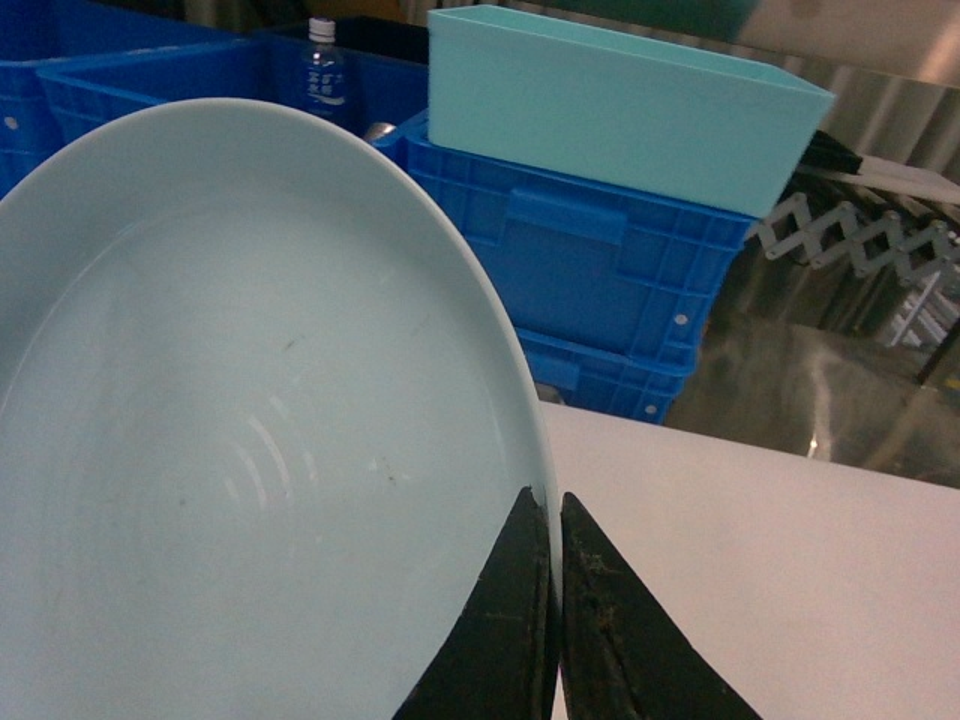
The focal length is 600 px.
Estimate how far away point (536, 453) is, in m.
0.09
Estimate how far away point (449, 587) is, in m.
0.11
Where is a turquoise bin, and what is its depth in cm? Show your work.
Pixel: (641, 113)
Opposite edges: (431, 66), (803, 150)
Apparent span = sqrt((803 - 431)^2 + (150 - 66)^2) = 381 px
True span: about 30.5 cm
Depth = focal length * true span / apparent span = 600 * 30.5 / 381 = 48.0 cm
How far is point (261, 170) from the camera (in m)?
0.12
